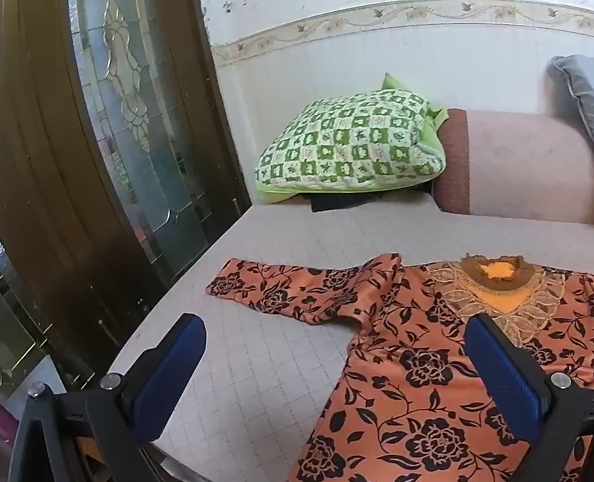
What is the depth value of the blouse at (413, 423)? A rough figure will do.
The distance from the camera to the blouse at (413, 423) comes out to 12 inches.
Straight-line distance, point (186, 211) to the blouse at (413, 423)? A rough figure will do.
The 3D distance between point (186, 211) and the blouse at (413, 423) comes to 41 inches.
Estimate the camera's range to point (247, 227). A rough figure will do.
Point (247, 227) has a depth from the camera of 33 inches.
Determine the distance from point (509, 52) to point (557, 124). A rough figure will do.
The estimated distance from point (557, 124) to point (509, 52) is 11 inches.
Relative to the camera, is point (509, 52) farther off than point (302, 475)? (yes/no)
Yes.
Between point (186, 211) and point (107, 241), which is further from where the shot was taken?
Of the pair point (107, 241) and point (186, 211), the one farther out is point (186, 211).
Say the depth of point (268, 121). A rough figure will do.
Point (268, 121) lies at roughly 47 inches from the camera.
depth of point (557, 124)
A rough figure will do.
From the lens, point (557, 124) is about 23 inches away.
